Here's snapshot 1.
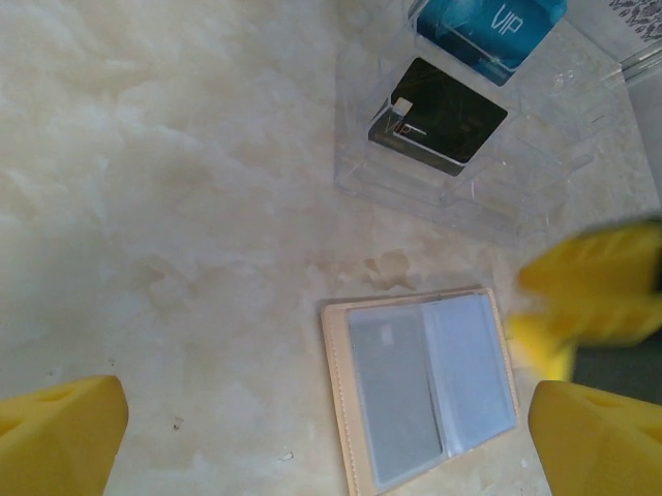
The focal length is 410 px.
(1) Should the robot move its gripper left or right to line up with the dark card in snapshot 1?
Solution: Right
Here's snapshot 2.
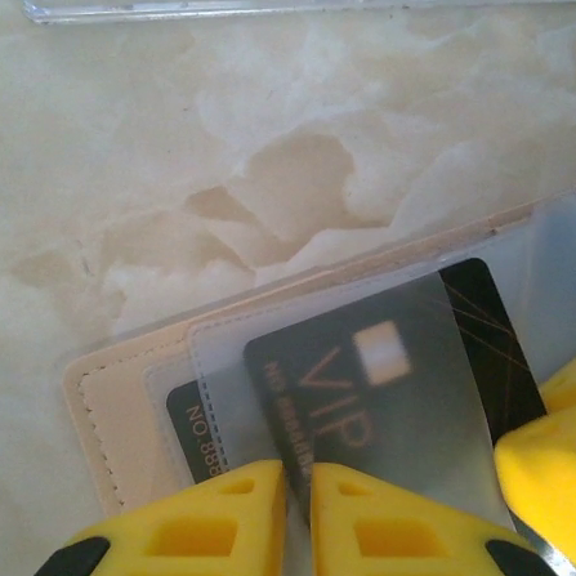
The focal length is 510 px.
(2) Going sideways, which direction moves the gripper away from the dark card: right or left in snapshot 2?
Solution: Right
